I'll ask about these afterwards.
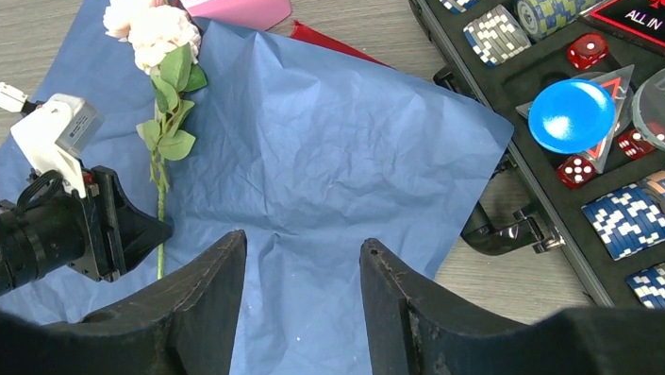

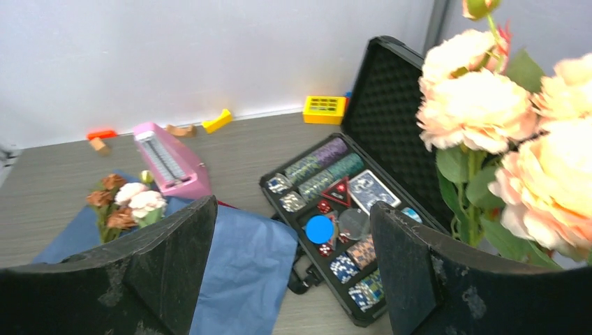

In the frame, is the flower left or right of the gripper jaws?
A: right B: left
A

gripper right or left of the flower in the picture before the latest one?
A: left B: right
B

